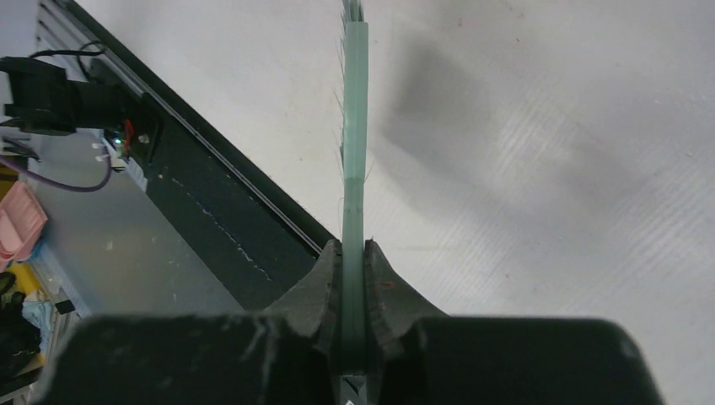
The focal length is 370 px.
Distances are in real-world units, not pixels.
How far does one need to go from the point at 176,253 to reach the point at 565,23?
20.16 inches

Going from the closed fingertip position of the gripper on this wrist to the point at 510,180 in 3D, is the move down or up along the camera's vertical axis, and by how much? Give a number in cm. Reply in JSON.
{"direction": "up", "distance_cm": 3.4}

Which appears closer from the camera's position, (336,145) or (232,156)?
(336,145)

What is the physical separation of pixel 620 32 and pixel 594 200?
10.6 centimetres

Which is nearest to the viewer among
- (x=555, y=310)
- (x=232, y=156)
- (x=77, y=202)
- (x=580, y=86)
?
(x=580, y=86)

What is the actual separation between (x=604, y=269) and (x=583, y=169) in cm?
7.0

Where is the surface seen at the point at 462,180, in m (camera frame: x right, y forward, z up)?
(0.085, 0.286, 0.017)

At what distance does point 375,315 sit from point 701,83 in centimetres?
25.3

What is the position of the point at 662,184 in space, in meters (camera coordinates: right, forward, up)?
(0.191, 0.221, 0.011)

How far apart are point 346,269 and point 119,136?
55.7 centimetres

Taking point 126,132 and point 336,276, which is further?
point 126,132

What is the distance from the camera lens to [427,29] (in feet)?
0.938

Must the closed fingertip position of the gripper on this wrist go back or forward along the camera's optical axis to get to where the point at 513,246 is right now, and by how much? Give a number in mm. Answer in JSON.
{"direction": "forward", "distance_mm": 122}

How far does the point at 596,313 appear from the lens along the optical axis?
9.75 inches

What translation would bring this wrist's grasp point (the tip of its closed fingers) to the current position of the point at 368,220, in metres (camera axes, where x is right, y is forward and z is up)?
(0.014, 0.186, 0.001)

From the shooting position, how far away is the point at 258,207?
1.363ft

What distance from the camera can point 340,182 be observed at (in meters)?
0.347

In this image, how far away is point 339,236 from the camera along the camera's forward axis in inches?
14.04

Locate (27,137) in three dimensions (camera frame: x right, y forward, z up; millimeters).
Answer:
(-668, 736, 131)

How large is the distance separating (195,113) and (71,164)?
37.4 cm

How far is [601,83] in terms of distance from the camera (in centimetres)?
23.1

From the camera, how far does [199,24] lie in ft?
1.393

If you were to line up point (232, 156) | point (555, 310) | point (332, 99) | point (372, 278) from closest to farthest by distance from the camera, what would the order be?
point (372, 278)
point (555, 310)
point (332, 99)
point (232, 156)

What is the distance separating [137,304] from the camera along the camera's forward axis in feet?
1.942

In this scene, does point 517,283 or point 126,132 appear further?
point 126,132

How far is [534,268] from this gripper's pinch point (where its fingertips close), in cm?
18.1

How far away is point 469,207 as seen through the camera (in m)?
0.286
